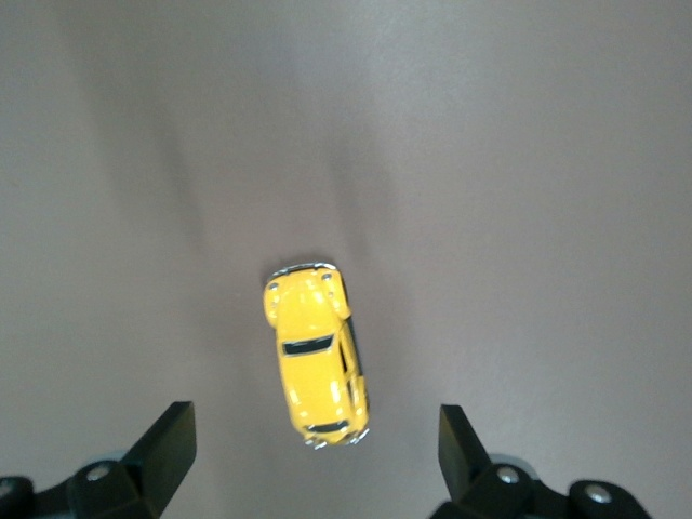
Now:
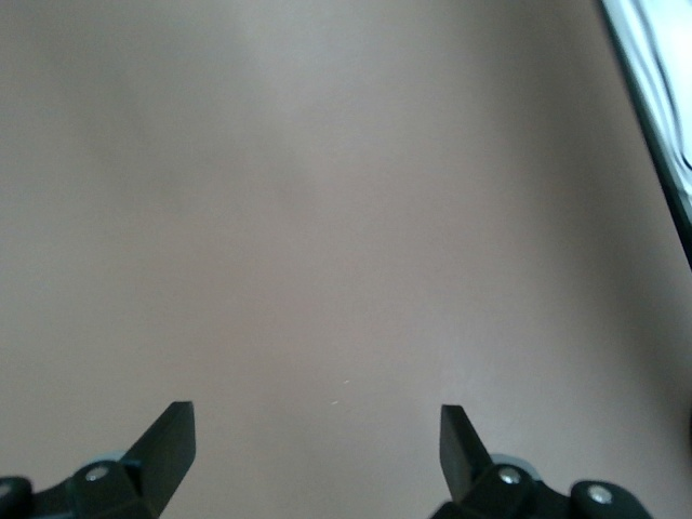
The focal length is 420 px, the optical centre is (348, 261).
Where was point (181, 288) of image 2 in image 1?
[282, 437]
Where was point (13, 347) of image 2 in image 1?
[31, 464]
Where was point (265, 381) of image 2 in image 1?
out of view
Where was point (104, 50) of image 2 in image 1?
[237, 67]
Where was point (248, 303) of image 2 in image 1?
[373, 476]
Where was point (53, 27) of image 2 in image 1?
[166, 17]
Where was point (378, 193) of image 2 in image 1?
[603, 367]
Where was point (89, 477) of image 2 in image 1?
on the gripper
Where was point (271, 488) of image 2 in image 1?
out of view
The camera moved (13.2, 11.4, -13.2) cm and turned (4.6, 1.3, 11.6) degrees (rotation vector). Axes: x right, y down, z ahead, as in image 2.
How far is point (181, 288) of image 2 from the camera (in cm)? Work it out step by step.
In image 1: (282, 437)
Lens distortion: small
With the camera's turn undone = (282, 437) rotated by (-4.6, -1.3, -11.6) degrees = (311, 490)
Shift in y = 490 - 288 = 202 px
Pixels from centre = 490 - 261 = 229 px
Depth = (focal length * move down - pixels from centre * move ahead) / shift = (420 * 11.4 - 229 * (-13.2)) / 202 = (4788 - (-3022.8)) / 202 = 7810.8 / 202 = 38.7 cm
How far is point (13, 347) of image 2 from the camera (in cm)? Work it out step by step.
In image 1: (31, 464)
Lens distortion: small
With the camera's turn undone = (31, 464) rotated by (-4.6, -1.3, -11.6) degrees = (54, 577)
Shift in y = 577 - 347 = 230 px
Pixels from centre = 577 - 261 = 316 px
Depth = (focal length * move down - pixels from centre * move ahead) / shift = (420 * 11.4 - 316 * (-13.2)) / 230 = (4788 - (-4171.2)) / 230 = 8959.2 / 230 = 39.0 cm
